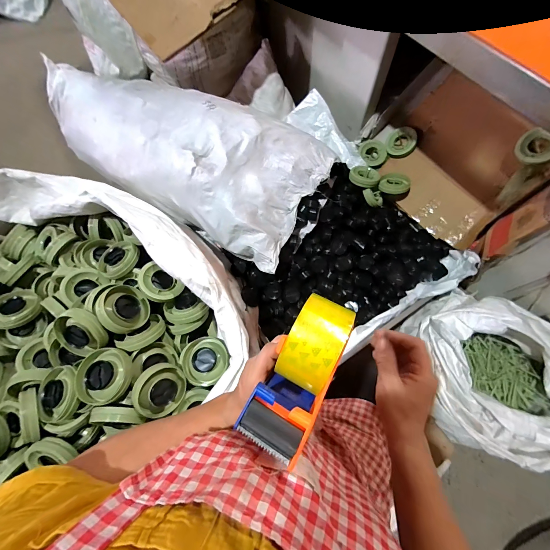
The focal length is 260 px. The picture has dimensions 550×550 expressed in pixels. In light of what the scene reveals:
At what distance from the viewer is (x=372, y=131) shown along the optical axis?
1.253 meters

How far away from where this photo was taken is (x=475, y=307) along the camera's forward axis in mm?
874

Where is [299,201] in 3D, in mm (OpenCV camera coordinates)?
(92, -277, 1004)

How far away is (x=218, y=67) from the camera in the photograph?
1199 mm

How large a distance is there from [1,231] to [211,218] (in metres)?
0.993

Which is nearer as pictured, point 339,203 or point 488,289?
point 339,203

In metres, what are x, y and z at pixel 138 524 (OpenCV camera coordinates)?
(-0.091, 0.166, 0.176)

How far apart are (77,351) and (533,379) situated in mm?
1445

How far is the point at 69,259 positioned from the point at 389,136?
1400 mm

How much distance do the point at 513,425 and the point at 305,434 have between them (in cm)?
92.2

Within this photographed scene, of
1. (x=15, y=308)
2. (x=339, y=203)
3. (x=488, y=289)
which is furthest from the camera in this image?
(x=488, y=289)

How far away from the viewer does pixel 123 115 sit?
0.935 metres

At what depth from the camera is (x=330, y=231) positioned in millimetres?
1097

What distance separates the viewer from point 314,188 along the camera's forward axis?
0.999m

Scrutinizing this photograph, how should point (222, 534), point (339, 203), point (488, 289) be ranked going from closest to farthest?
point (222, 534) < point (339, 203) < point (488, 289)

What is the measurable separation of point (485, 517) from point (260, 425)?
131.9 centimetres

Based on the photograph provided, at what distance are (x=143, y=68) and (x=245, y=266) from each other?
1533mm

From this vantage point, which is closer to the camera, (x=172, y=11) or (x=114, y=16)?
(x=172, y=11)

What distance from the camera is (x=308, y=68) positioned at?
1330 mm

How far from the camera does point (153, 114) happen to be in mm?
924

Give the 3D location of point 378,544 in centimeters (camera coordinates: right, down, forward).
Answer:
(8.4, 22.0, 21.6)

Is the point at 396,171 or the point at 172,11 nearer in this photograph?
the point at 172,11

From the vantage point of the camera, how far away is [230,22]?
111.5 centimetres
